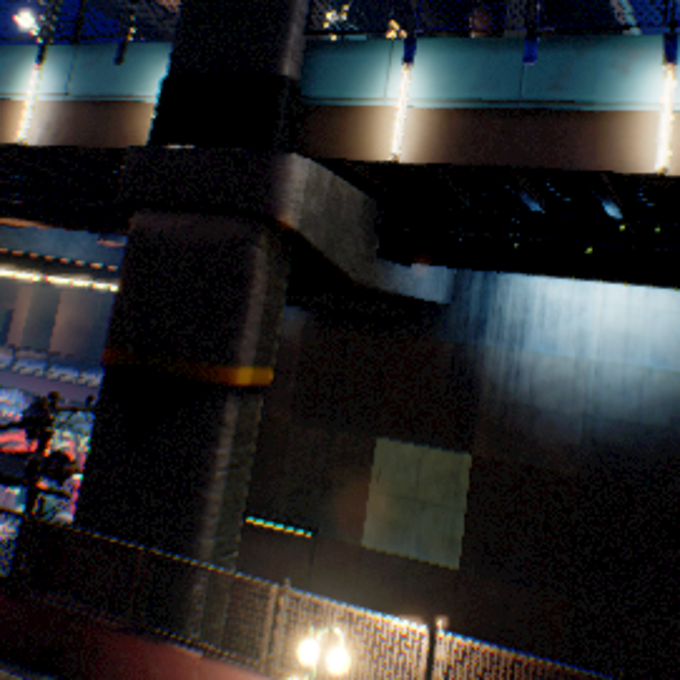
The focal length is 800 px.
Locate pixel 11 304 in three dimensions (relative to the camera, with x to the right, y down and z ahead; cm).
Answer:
(-2934, -417, 7875)

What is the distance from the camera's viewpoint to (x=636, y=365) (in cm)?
2140

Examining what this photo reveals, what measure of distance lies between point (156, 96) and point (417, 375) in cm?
1111

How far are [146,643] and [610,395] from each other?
12940 millimetres

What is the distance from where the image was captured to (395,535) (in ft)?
80.7

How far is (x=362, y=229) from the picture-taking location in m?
18.4

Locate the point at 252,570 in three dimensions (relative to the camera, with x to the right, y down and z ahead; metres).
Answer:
(-2.39, 6.51, 26.78)

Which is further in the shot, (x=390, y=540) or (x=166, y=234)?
(x=390, y=540)

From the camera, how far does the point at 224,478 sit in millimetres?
16430

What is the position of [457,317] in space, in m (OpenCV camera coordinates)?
(3.55, -0.79, 23.86)

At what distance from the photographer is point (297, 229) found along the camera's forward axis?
16.0 m

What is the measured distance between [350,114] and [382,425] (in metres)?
11.5

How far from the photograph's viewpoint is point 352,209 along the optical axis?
17.8 m

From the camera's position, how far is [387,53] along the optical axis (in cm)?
1538

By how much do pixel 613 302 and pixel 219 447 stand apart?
11533 mm

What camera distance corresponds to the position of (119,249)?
3148 centimetres

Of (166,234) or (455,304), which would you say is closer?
(166,234)

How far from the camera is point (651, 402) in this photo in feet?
69.6

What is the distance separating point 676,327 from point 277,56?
12.7 meters

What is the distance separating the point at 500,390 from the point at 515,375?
0.61 meters
